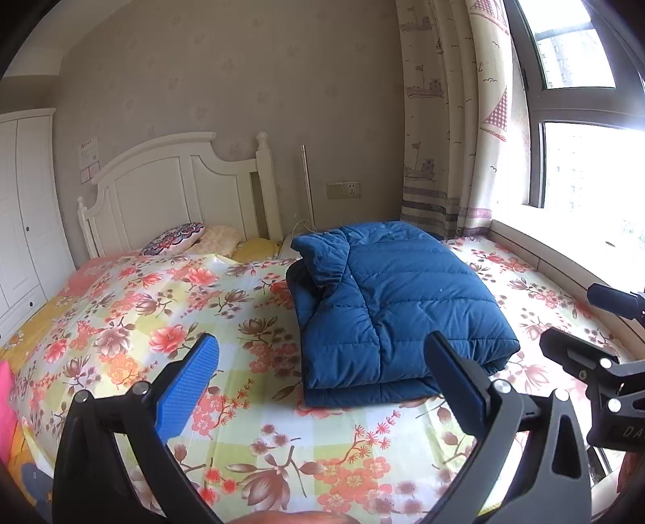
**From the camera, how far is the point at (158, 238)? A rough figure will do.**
106 centimetres

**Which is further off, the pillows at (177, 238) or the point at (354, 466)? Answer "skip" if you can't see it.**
the pillows at (177, 238)

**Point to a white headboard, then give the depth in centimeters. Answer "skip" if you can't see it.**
(177, 186), 115 centimetres

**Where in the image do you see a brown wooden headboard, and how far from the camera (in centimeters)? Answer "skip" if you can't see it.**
skip

